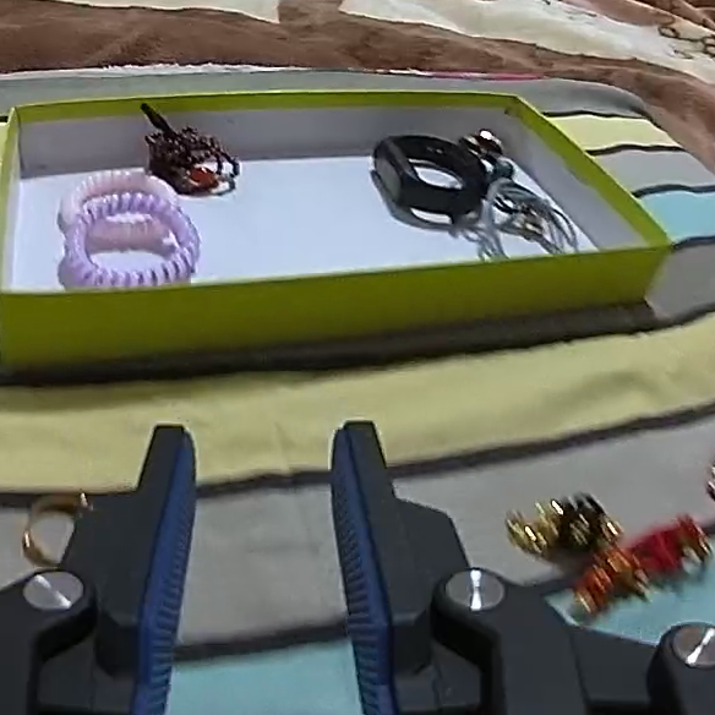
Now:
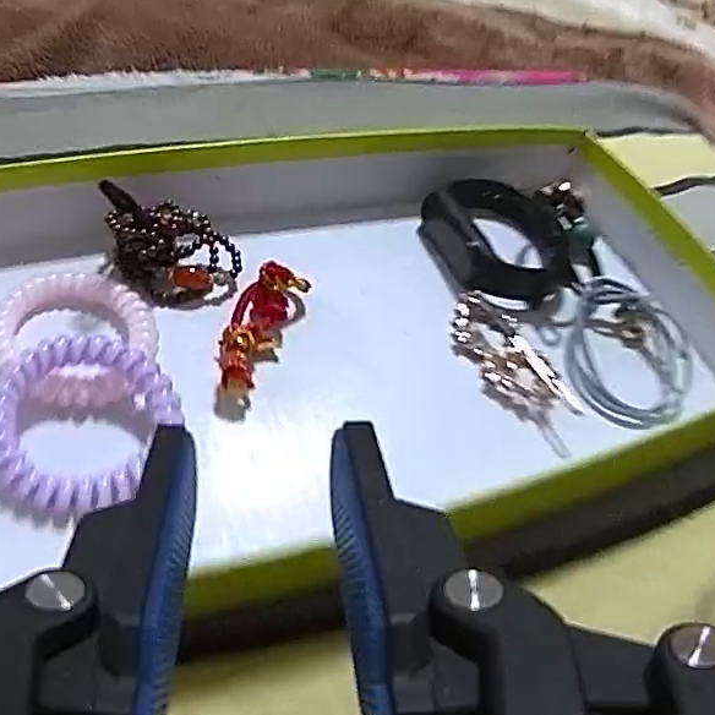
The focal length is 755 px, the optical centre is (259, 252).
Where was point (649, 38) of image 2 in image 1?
[639, 63]
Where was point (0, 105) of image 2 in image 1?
[73, 82]
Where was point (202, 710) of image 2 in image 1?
[177, 406]
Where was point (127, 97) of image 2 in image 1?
[170, 79]
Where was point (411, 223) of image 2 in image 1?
[365, 161]
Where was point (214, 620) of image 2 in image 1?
[194, 357]
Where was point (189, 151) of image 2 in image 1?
[207, 97]
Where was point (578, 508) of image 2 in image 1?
[473, 325]
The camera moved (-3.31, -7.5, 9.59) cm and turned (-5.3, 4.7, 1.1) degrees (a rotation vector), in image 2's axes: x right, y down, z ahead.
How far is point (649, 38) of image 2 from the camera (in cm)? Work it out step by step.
Match in image 1: (639, 63)
Lens distortion: too large to triangulate
Depth by eye ≈ 67.2 cm
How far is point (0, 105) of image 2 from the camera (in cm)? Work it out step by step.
Match in image 1: (73, 82)
Lens distortion: too large to triangulate
Depth by eye ≈ 32.6 cm
